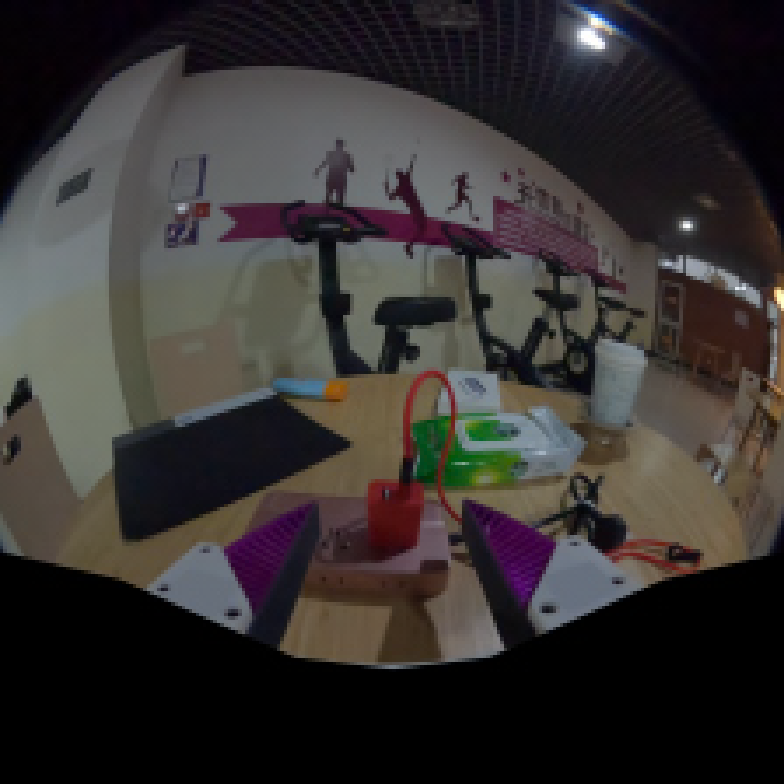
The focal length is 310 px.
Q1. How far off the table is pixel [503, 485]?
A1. Its height is 0 millimeters.

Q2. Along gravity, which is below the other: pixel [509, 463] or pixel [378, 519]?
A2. It's pixel [509, 463].

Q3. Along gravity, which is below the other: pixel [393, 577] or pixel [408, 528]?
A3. Pixel [393, 577] is lower.

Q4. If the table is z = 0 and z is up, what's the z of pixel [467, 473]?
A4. Its height is 18 millimeters.

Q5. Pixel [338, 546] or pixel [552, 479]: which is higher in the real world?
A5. Pixel [338, 546] is higher.

